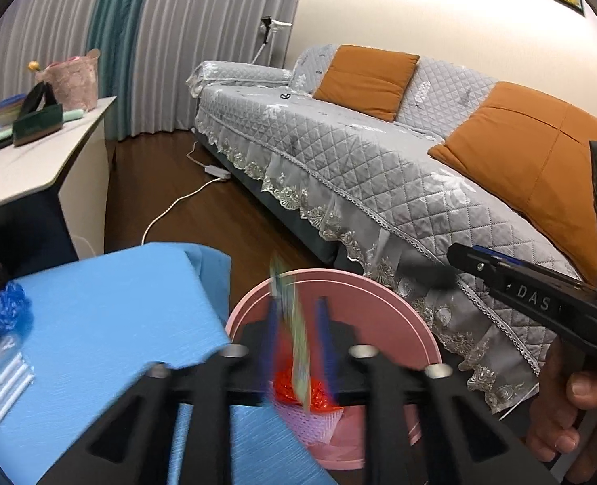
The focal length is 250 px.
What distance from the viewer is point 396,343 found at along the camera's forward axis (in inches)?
12.25

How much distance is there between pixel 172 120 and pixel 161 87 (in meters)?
0.311

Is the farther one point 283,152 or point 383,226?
point 283,152

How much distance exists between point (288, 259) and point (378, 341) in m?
0.465

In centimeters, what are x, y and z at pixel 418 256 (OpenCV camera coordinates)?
(22.7, 2.7, 43.3)

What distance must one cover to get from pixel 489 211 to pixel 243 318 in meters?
0.405

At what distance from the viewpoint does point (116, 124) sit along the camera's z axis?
4.450 feet

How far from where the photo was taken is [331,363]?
0.078 meters

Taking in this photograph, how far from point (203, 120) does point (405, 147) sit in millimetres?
1186

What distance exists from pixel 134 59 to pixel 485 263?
216.2 centimetres

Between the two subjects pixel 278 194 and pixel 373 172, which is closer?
pixel 373 172

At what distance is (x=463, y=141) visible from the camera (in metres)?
0.414

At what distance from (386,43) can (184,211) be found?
1.420 meters

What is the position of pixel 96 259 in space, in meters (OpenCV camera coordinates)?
(-0.232, 0.019, 0.216)

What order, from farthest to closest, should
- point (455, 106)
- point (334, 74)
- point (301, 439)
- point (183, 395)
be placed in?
point (334, 74) → point (455, 106) → point (301, 439) → point (183, 395)

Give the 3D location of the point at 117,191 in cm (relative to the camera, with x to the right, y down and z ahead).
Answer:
(-82.8, -23.4, 90.4)

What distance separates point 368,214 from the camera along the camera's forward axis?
51.2 cm

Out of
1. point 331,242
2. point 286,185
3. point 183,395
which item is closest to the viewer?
point 183,395

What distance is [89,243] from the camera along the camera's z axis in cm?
29.0

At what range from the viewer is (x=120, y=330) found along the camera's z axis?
165mm

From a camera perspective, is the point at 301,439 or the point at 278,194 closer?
the point at 301,439

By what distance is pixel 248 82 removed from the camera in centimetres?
138.5

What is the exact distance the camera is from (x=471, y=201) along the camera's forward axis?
1.116ft
